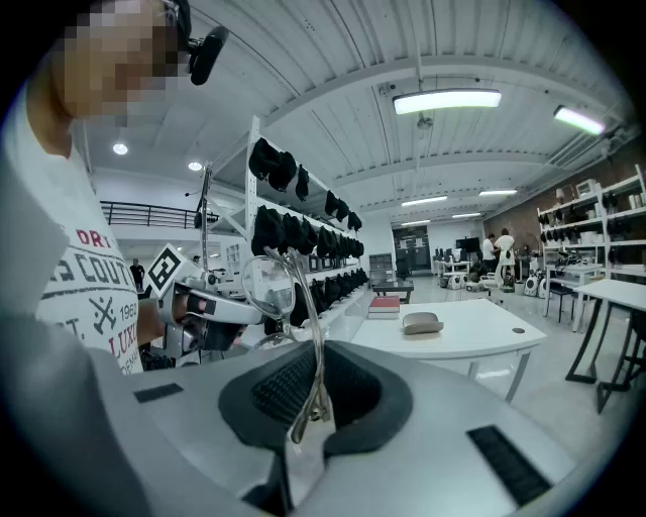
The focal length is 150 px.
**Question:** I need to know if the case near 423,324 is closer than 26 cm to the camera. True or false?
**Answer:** False.

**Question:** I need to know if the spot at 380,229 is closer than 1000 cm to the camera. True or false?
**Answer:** True.

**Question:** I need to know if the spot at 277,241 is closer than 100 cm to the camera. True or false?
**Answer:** True.

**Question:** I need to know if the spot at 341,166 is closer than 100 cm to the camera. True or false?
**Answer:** False.

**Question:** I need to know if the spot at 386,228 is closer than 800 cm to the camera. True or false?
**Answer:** True.

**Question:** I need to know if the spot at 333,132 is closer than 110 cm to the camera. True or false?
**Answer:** False.

